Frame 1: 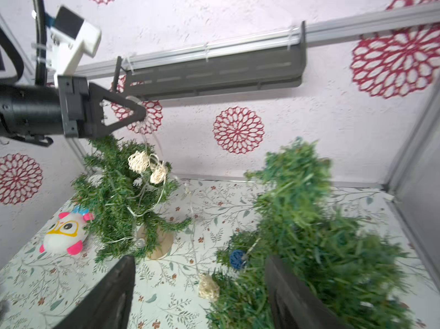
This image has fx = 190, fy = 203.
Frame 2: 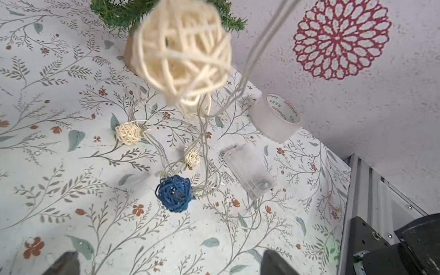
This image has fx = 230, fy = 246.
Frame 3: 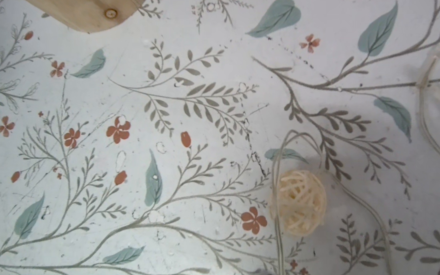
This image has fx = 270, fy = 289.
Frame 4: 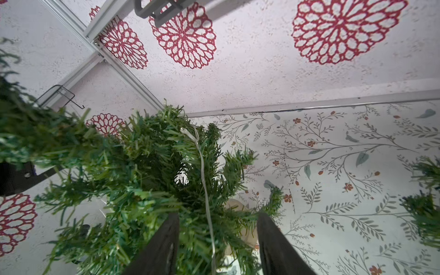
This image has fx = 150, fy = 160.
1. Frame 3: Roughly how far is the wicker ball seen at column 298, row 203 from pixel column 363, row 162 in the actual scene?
Pixel column 363, row 162 lies at a distance from the wicker ball seen at column 298, row 203 of about 4 cm.
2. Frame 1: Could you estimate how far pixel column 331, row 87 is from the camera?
Pixel column 331, row 87 has a depth from the camera of 51 cm.
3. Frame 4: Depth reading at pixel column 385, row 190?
The distance from the camera to pixel column 385, row 190 is 26 cm.
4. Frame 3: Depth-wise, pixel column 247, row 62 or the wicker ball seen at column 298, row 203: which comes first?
Between pixel column 247, row 62 and the wicker ball seen at column 298, row 203, the lens is nearest to the wicker ball seen at column 298, row 203.
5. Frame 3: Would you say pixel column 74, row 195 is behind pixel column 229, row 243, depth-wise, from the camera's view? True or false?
true
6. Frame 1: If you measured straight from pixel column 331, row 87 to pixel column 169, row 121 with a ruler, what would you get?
A straight line from pixel column 331, row 87 to pixel column 169, row 121 would be 49 cm long.
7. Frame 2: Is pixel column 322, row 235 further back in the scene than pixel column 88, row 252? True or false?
true
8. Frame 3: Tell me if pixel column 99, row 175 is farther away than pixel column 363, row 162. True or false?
true
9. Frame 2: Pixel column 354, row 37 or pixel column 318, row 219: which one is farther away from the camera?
Of pixel column 354, row 37 and pixel column 318, row 219, the camera is farther from pixel column 354, row 37.
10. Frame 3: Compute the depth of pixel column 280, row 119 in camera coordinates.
The depth of pixel column 280, row 119 is 16 cm.
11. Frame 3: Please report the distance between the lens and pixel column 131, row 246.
The camera's distance to pixel column 131, row 246 comes out to 18 cm.
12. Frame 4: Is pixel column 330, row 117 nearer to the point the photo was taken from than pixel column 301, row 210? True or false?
false
